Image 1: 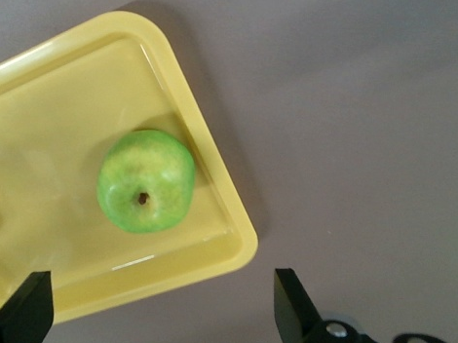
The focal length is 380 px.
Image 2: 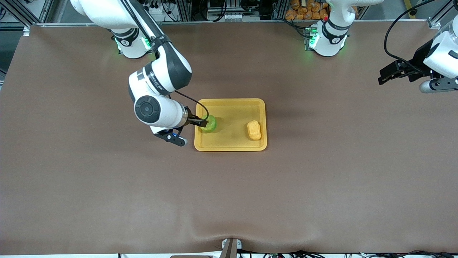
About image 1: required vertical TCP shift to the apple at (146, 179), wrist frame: Up 0.7 inches
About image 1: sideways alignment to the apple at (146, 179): Left 0.7 inches
